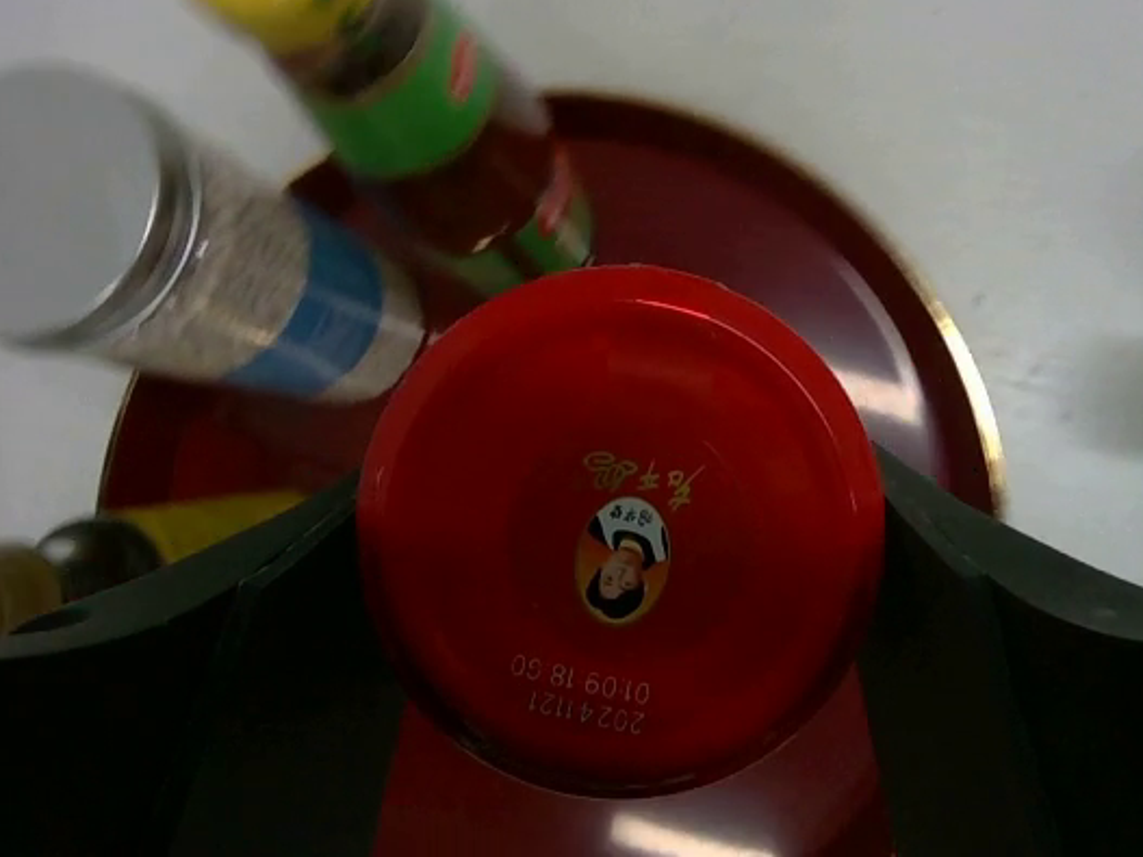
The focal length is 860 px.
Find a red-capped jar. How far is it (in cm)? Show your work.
Pixel: (623, 521)
Edges: (620, 267), (620, 795)
Size in pixels = 795 - 267 = 528 px
Real size ~ 6.3 cm
Depth = focal length * real size / size in pixels = 860 * 6.3 / 528 = 10.3 cm
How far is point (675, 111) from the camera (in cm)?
29.5
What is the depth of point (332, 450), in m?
0.31
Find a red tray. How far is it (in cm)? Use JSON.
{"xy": [690, 196], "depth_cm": 31.4}
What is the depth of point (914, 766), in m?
0.10
